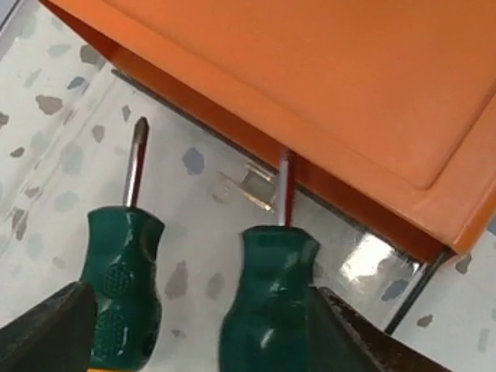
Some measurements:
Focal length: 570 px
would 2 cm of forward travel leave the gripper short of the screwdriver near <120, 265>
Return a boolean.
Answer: true
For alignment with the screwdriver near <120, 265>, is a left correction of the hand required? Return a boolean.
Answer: true
